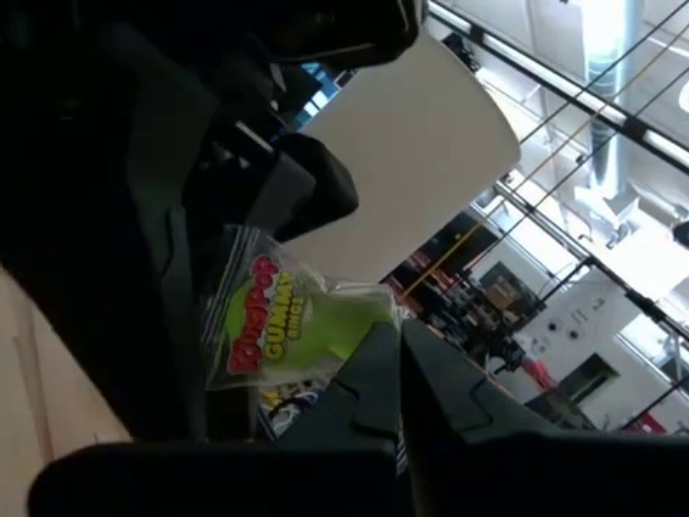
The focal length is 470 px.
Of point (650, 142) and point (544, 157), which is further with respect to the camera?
point (544, 157)

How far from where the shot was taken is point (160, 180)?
0.096 metres

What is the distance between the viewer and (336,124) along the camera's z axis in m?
0.392

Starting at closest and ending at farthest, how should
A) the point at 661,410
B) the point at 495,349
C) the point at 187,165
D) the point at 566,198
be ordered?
the point at 187,165 < the point at 495,349 < the point at 661,410 < the point at 566,198

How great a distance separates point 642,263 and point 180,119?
4.511 meters

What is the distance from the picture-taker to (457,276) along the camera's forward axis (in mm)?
3334

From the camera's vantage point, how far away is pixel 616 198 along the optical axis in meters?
3.899

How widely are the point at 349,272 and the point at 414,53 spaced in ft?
0.615

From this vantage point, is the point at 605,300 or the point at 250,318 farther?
the point at 605,300

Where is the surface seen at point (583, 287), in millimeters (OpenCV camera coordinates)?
(1966, 243, 3840)

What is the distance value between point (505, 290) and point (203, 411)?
416.0cm

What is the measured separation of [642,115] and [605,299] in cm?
154.8

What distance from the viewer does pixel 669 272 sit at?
3739 mm

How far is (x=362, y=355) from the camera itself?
0.085 meters

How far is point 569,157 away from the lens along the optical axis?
3.788m

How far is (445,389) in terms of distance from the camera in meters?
0.071

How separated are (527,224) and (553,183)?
397mm

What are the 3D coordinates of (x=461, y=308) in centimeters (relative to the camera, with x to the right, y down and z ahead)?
(82.0, 34.9, 328.4)

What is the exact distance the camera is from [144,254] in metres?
0.090

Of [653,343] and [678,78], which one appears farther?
[653,343]

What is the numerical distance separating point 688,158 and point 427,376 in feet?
10.330

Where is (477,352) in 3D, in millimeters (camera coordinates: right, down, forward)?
(872, 619, 3071)

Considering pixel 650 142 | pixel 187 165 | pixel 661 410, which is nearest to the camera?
pixel 187 165
